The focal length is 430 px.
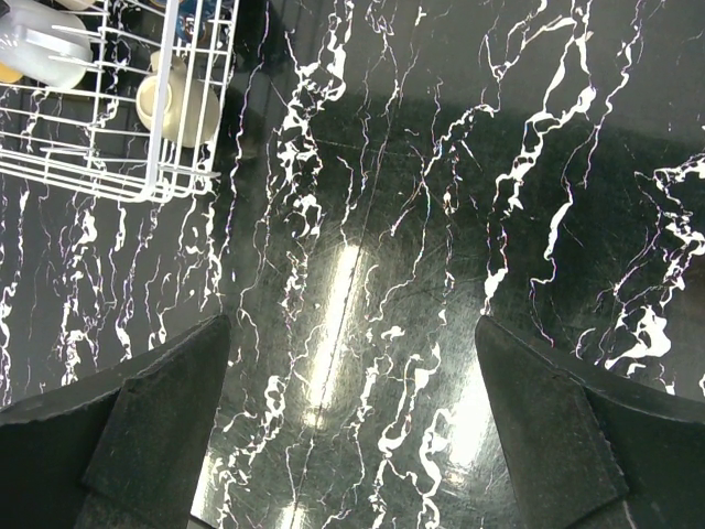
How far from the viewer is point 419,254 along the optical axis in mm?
393

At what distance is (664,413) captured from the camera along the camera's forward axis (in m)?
0.066

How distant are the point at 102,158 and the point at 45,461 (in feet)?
1.803

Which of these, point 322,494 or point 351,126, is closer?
point 351,126

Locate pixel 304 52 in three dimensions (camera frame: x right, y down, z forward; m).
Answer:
(-0.051, -0.213, 0.420)

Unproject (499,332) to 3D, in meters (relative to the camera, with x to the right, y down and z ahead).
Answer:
(0.042, 0.019, 0.127)

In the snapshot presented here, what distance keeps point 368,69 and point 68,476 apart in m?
0.402

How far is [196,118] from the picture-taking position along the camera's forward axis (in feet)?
1.324

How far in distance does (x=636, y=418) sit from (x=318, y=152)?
1.278 ft

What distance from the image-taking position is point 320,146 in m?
0.420

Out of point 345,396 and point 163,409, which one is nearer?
point 163,409

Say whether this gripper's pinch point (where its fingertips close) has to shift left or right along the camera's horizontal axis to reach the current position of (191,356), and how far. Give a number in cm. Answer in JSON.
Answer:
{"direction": "left", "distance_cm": 4.2}

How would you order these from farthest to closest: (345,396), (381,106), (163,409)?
(345,396) > (381,106) > (163,409)

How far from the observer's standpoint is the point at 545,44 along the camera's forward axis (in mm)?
348

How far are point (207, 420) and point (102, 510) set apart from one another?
0.171 ft

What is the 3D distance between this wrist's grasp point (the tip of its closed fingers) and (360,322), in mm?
269

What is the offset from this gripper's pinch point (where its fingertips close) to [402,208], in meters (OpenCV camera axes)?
(0.044, -0.075, 0.247)

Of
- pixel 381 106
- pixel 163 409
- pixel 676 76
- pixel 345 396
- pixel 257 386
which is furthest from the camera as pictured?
pixel 257 386

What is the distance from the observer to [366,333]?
415mm

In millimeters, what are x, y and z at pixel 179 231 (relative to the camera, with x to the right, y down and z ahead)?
(-201, -42, 485)

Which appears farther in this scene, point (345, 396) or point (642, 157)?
point (345, 396)

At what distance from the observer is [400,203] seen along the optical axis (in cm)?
39.6

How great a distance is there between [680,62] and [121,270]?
583 millimetres

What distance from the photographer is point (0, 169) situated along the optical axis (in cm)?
52.0

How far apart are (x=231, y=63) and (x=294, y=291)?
0.248m

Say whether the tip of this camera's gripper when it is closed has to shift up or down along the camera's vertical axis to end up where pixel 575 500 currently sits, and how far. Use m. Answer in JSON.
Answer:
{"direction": "down", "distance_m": 0.026}

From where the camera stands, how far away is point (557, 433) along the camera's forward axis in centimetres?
9.0
